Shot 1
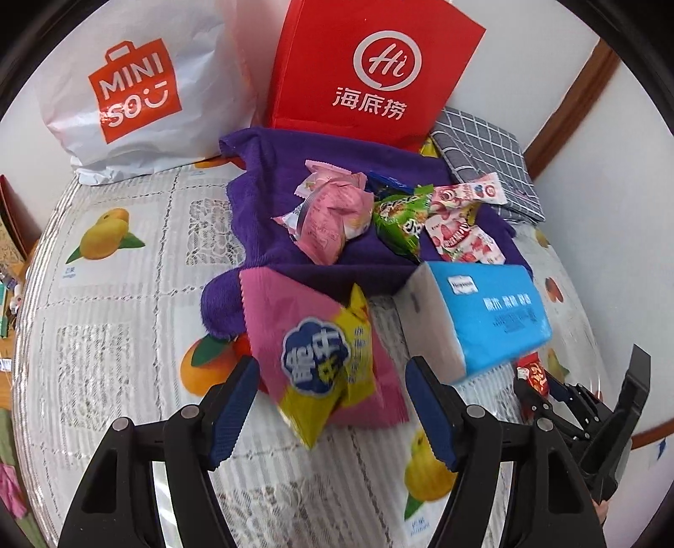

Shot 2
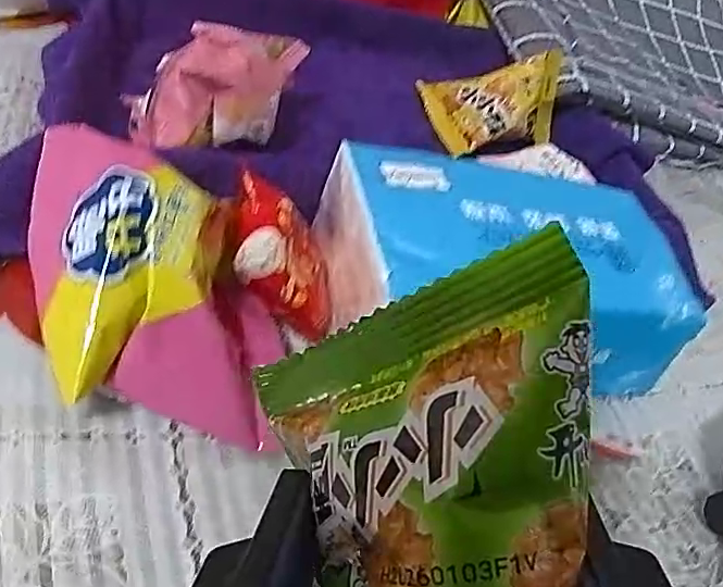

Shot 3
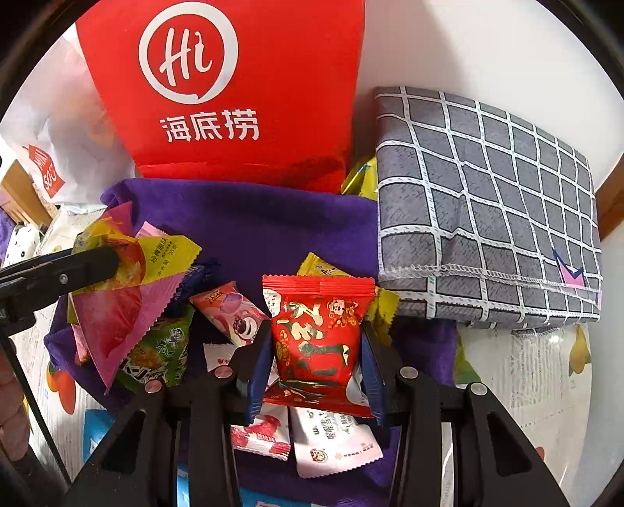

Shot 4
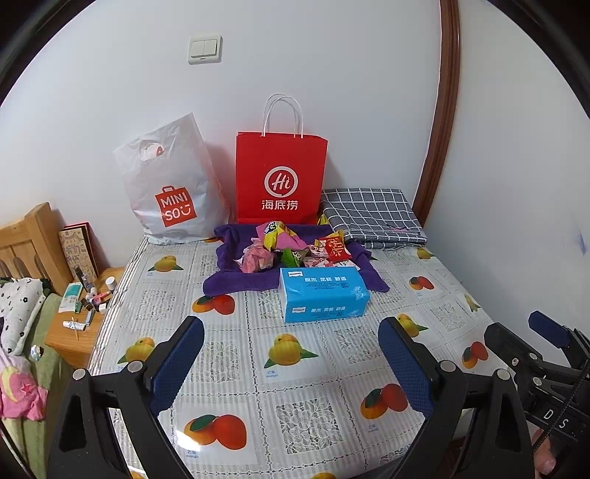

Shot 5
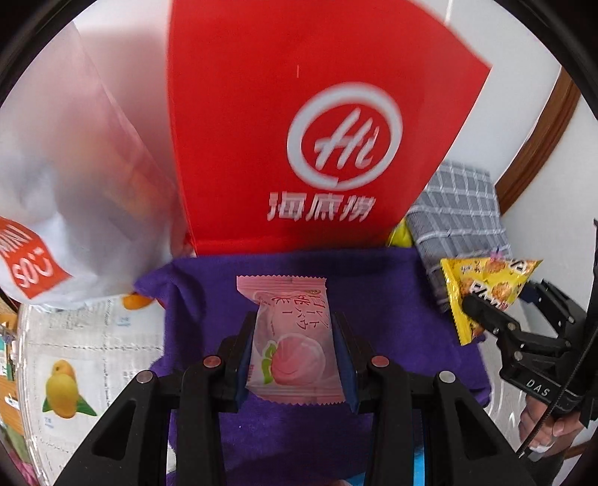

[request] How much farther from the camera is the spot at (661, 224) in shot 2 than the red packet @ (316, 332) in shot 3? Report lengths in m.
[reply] 0.244 m
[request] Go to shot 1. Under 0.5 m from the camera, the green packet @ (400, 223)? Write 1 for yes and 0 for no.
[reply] 1
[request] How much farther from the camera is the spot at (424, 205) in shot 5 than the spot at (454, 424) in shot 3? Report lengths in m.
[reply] 0.211 m
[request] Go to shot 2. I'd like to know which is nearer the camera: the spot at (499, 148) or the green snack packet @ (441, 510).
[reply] the green snack packet @ (441, 510)
